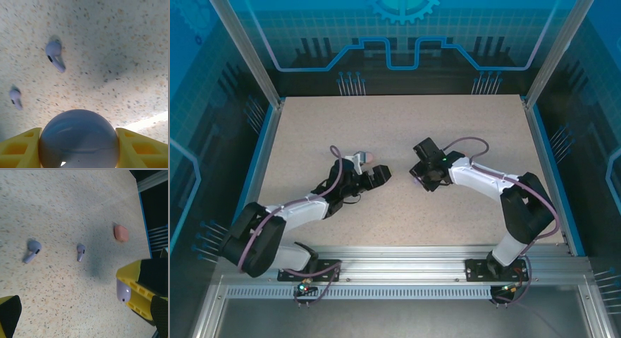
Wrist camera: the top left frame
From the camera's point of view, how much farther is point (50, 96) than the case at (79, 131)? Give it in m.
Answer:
0.10 m.
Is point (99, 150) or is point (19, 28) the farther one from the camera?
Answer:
Point (19, 28).
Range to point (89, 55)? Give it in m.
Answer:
0.13 m.
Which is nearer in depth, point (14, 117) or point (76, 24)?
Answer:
Point (76, 24).
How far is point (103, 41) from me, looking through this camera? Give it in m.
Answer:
0.13 m.
